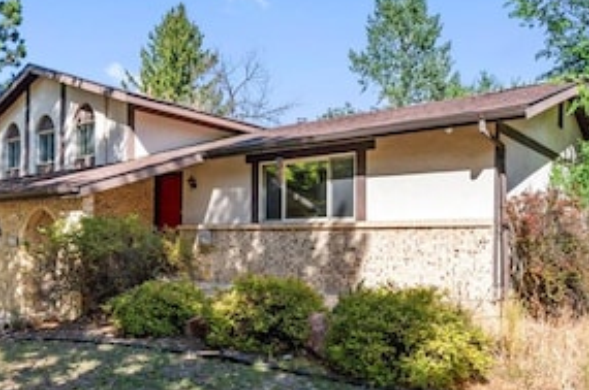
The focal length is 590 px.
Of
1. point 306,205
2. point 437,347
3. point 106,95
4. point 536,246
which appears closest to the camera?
point 437,347

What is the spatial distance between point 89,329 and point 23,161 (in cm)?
930

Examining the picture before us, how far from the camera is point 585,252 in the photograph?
9.52 meters

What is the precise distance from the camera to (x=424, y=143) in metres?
11.1

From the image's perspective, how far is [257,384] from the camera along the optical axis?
6225 millimetres

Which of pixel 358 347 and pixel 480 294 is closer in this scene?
pixel 358 347

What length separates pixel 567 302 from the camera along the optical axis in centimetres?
959

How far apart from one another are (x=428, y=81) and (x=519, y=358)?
26266 millimetres

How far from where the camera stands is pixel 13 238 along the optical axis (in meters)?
12.9

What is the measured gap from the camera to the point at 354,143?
38.6 feet

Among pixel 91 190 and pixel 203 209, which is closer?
pixel 91 190

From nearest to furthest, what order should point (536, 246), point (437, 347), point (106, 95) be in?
1. point (437, 347)
2. point (536, 246)
3. point (106, 95)

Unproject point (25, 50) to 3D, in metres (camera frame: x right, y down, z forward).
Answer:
(-9.63, -5.09, 21.43)

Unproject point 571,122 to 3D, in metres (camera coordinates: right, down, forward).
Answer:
(6.09, -1.54, 13.42)

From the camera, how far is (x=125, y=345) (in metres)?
8.00

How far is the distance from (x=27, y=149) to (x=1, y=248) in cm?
466

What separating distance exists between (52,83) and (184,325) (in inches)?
411

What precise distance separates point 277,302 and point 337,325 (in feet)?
3.64

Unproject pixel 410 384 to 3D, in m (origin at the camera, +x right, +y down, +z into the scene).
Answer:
(1.26, 2.09, 6.35)

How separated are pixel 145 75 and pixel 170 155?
64.0 ft

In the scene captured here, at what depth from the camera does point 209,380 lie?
20.7 feet

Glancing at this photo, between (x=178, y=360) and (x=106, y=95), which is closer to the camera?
(x=178, y=360)

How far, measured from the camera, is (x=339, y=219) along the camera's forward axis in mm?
11784
